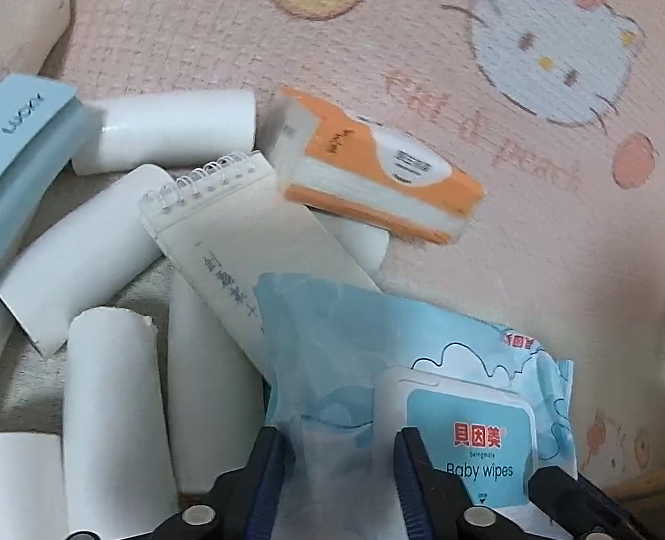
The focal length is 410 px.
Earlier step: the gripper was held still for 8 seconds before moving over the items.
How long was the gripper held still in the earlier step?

8 seconds

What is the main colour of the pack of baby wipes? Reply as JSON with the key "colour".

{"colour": "light blue"}

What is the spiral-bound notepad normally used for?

It is used for writing notes.

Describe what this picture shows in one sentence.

A black gripper is over a pack of baby wipes, with a spiral notepad, an orange and white pack and several white rolls lying nearby on a pink surface printed with cartoon pictures.

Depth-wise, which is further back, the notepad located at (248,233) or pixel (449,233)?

pixel (449,233)

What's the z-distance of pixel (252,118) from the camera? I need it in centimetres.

20.4

